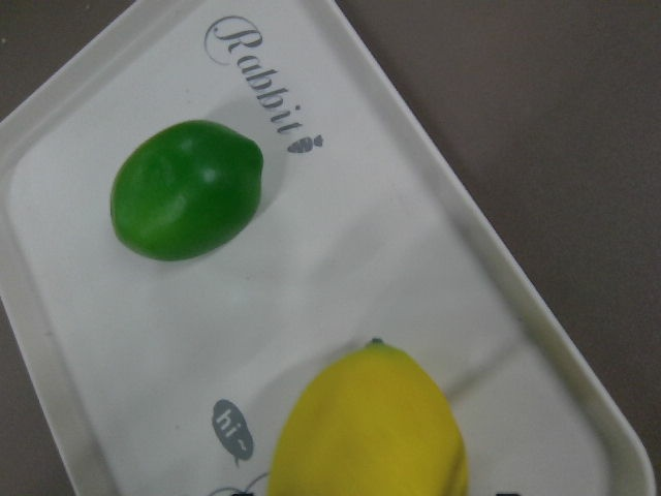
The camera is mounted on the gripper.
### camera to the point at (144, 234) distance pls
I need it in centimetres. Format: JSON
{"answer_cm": 19.5}

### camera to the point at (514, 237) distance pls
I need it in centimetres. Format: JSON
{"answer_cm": 18.7}

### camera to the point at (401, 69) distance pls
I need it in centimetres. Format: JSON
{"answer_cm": 20.7}

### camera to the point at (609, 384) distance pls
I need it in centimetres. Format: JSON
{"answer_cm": 17.3}

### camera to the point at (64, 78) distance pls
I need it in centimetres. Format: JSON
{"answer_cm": 25.2}

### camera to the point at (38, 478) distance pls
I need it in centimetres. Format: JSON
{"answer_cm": 24.5}

